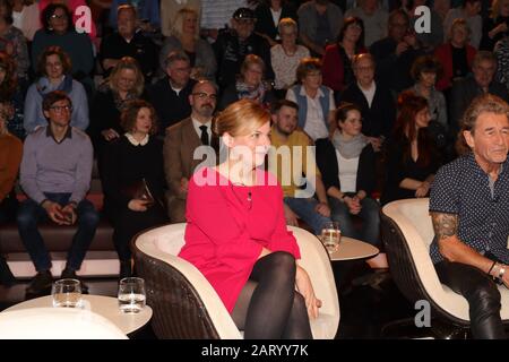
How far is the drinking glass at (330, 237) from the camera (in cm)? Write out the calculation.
Edge pixels: (330, 221), (330, 253)
Real size ≈ 18.0 cm
Apparent size = 253 - 221 = 32 px
Focal length ≈ 900 px
Distance = focal length · real size / apparent size = 900 · 18.0 / 32 = 506.2 cm
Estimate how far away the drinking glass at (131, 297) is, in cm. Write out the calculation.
Edge pixels: (131, 276), (132, 313)
Real size ≈ 14.9 cm
Apparent size = √((132 - 131)² + (313 - 276)²) = 37 px
Distance = focal length · real size / apparent size = 900 · 14.9 / 37 = 362.4 cm
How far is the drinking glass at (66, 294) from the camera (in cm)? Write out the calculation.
Edge pixels: (51, 292), (81, 292)
Real size ≈ 12.1 cm
Apparent size = 81 - 51 = 30 px
Distance = focal length · real size / apparent size = 900 · 12.1 / 30 = 363.0 cm
